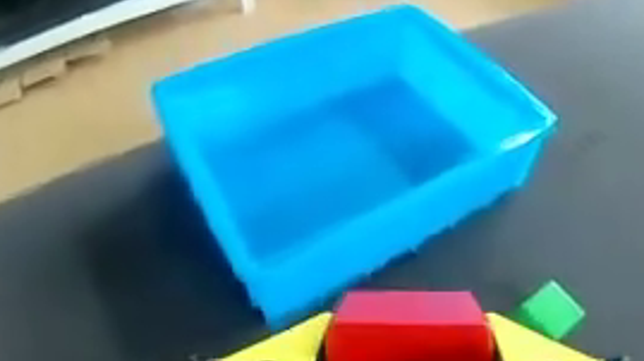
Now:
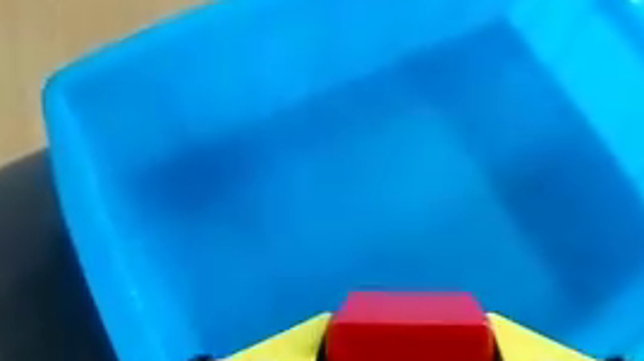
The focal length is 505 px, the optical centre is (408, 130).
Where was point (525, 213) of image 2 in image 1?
[407, 170]
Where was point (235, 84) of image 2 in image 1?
[242, 102]
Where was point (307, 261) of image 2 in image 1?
[281, 193]
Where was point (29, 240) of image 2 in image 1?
[113, 198]
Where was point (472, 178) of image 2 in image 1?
[375, 153]
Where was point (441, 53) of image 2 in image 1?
[357, 96]
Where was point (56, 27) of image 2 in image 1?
[66, 154]
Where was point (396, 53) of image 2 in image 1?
[329, 94]
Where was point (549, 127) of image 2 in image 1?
[423, 129]
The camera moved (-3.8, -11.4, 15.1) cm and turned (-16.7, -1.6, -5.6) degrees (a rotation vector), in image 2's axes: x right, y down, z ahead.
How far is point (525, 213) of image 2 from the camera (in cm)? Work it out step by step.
Match in image 1: (407, 170)
Lens distortion: small
Corrected for the turn = (407, 170) rotated by (16.7, 1.6, 5.6) degrees = (425, 22)
Parallax in y = 22 - 213 = -191 px
Pixels from centre = 22 - 130 = -108 px
Depth = (focal length · move down - pixels from centre · move ahead) / parallax = (505 · (-11.4) - (-108) · 15.1) / (-191) = (-5757 - (-1630.8)) / (-191) = -4126.2 / (-191) = 21.6 cm
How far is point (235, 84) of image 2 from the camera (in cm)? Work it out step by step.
Match in image 1: (242, 102)
Lens distortion: too large to triangulate
Estimated depth ≈ 17.9 cm
